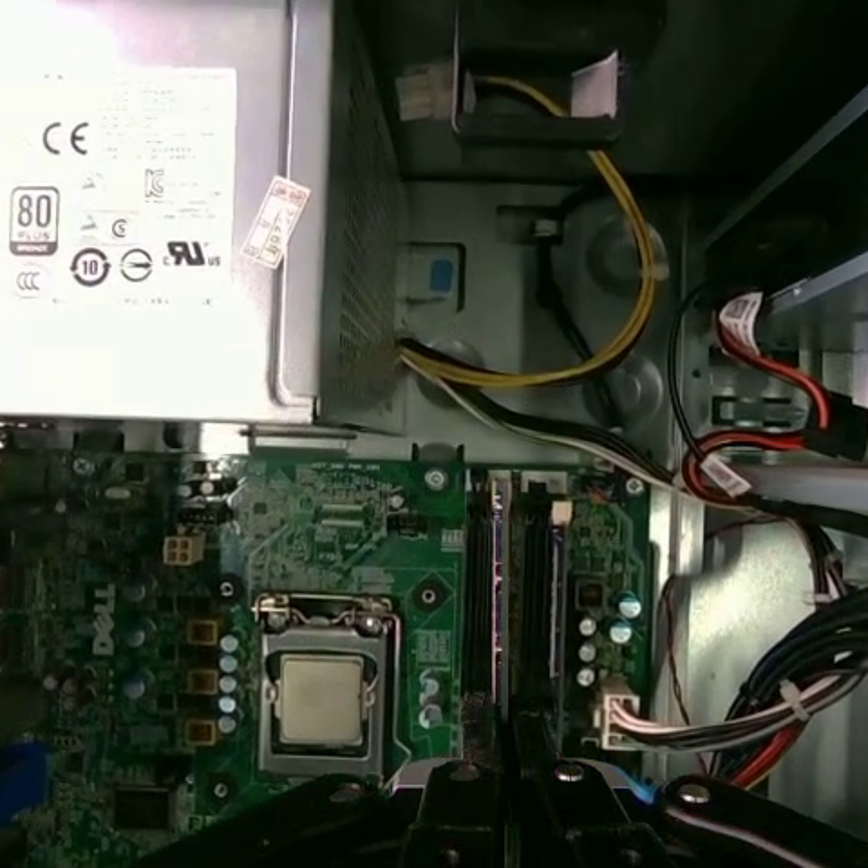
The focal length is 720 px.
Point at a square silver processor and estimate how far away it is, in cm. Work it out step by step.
Location: (319, 709)
Edges: (320, 655), (320, 745)
Apparent span = 745 − 655 = 90 px
Actual span ≈ 3.3 cm
Depth = focal length × actual span ÷ apparent span = 720 × 3.3 ÷ 90 = 26.4 cm
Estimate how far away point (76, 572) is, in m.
0.266
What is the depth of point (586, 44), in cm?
12.5
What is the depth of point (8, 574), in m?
0.266
